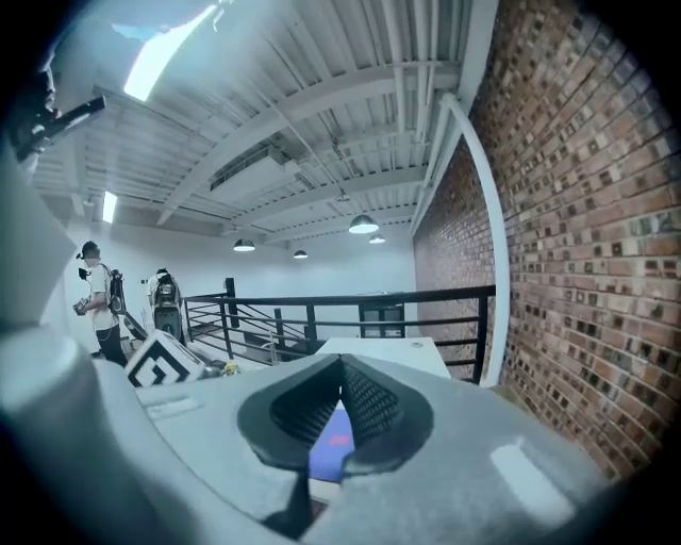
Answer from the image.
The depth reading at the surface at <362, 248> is six hundred thirty-seven centimetres.
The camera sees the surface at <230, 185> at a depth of two hundred one centimetres.
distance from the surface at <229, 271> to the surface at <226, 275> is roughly fifteen centimetres
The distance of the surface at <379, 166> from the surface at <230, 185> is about two hundred fifty-three centimetres.
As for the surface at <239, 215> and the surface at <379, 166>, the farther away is the surface at <239, 215>.
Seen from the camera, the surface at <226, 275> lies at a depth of four hundred twenty-seven centimetres.
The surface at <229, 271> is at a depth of four hundred thirty-seven centimetres.
